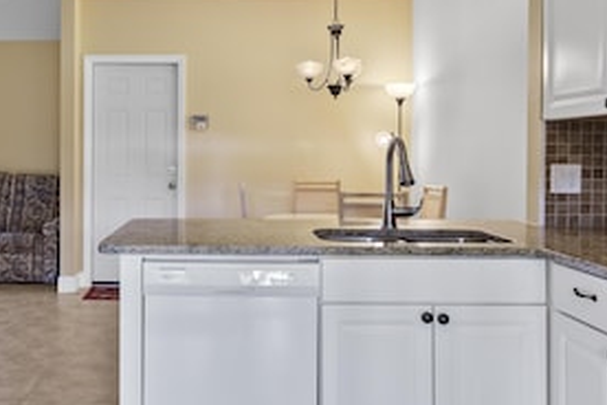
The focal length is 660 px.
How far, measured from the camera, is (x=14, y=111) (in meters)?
6.31

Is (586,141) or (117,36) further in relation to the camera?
(117,36)

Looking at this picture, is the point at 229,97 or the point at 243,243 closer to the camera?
the point at 243,243

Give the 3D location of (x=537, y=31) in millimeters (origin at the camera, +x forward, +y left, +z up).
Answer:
(3019, -993, 748)

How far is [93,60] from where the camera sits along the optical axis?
5.59 meters

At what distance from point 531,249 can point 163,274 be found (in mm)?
1226

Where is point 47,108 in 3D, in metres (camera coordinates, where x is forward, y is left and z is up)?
(6.33, 2.62, 0.95)

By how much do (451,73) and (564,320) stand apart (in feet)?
8.98

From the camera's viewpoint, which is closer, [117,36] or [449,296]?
[449,296]

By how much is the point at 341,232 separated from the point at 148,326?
882mm

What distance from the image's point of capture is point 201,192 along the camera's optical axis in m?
5.91

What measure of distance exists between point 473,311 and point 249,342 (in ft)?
2.47

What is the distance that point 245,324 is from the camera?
2.21m

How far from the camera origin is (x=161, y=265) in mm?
2156

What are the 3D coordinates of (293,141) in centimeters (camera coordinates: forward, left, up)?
(601, 12, 56)

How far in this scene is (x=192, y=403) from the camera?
2206 millimetres

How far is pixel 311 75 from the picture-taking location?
5038 millimetres

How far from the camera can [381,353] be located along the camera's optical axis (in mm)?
2274

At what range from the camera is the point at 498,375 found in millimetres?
2332

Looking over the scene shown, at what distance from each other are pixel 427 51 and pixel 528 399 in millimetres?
3621

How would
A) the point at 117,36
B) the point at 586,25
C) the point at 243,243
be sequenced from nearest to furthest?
the point at 243,243 → the point at 586,25 → the point at 117,36

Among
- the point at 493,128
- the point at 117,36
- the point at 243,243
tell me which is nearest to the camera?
the point at 243,243

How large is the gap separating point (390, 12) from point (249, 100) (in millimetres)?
1479
